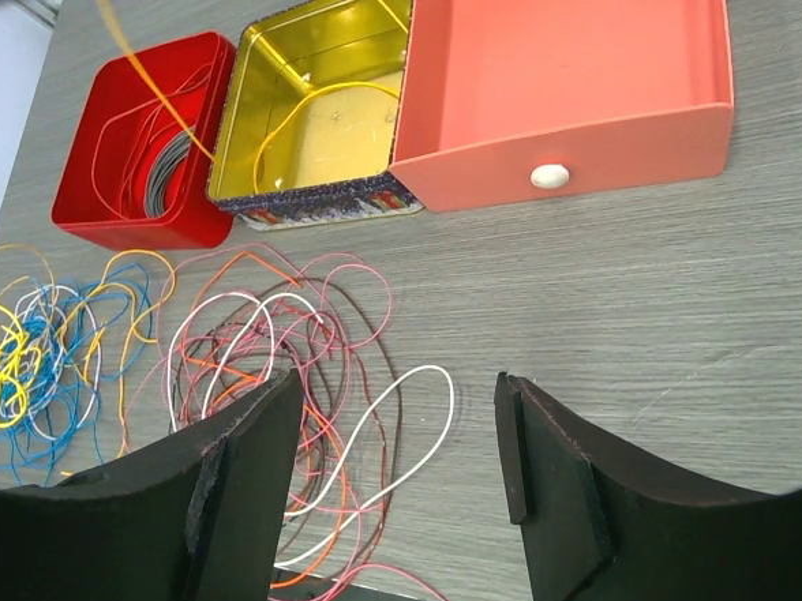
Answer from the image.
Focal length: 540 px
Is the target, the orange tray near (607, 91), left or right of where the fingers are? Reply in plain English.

Compared with the jaws, the orange tray is off to the right.

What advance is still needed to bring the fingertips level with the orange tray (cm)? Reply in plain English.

To be level with the orange tray, the gripper must still advance 25.4 cm.

